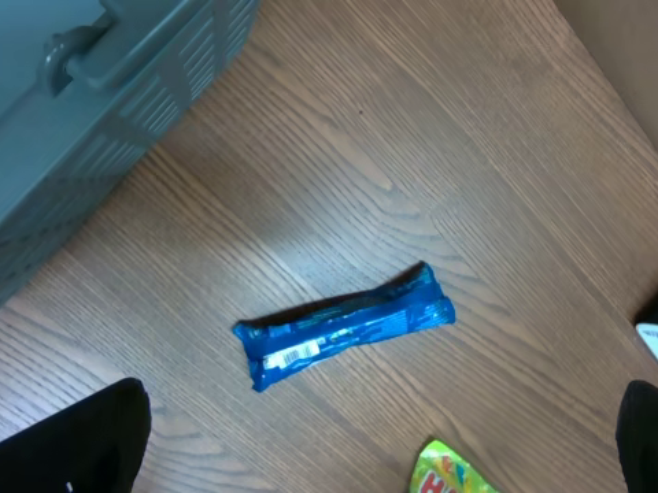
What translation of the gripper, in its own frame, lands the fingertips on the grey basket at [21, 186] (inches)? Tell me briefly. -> Travel 4.9 inches left, 0.9 inches up and 3.1 inches forward.
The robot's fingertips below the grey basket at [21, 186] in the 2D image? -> Yes.
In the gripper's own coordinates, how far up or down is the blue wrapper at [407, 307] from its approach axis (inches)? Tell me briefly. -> Move the gripper 6.0 inches down.
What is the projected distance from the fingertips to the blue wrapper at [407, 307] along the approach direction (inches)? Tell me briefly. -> I'd say 10.5 inches.
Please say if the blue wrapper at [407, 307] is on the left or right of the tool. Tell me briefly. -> I'd say right.
